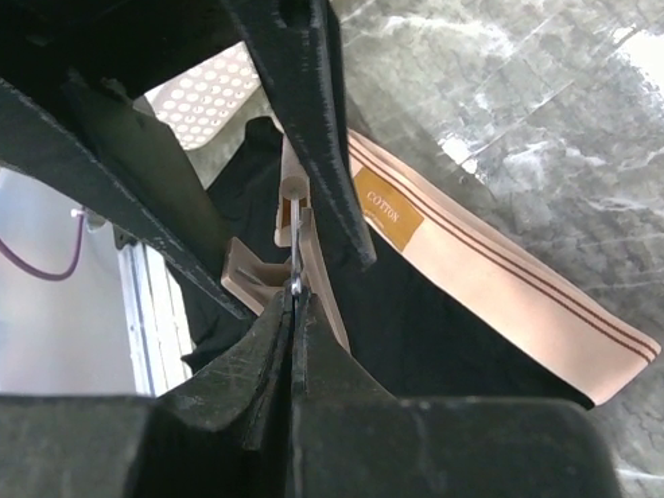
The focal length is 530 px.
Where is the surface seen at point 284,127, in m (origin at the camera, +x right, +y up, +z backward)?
(-0.011, 0.028, -0.122)

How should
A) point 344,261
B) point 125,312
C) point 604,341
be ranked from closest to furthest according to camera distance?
point 604,341, point 344,261, point 125,312

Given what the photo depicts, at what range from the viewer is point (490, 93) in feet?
0.918

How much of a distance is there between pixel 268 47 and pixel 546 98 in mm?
196

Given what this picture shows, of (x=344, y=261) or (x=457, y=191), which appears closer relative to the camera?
(x=457, y=191)

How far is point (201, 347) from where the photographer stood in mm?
414

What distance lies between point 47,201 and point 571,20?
677 mm

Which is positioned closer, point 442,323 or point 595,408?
point 595,408

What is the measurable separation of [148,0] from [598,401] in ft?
0.690

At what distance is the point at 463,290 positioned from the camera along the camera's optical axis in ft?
0.885

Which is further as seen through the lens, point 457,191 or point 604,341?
point 457,191

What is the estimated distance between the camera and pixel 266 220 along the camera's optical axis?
37.6 cm

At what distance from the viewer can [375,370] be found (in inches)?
11.72

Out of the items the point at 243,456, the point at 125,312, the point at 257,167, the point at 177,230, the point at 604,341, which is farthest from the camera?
the point at 125,312

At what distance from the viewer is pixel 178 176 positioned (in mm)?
152

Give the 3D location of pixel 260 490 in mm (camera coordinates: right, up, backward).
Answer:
(-8, -28, -63)

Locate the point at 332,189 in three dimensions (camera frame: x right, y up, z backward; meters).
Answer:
(0.000, 0.015, -0.136)

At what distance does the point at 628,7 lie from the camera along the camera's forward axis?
23.9cm

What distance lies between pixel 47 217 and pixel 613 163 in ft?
2.245

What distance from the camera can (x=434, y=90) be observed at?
1.000ft

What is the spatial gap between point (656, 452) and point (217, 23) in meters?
0.221

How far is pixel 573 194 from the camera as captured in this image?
0.801 ft

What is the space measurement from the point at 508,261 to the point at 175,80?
0.244 m
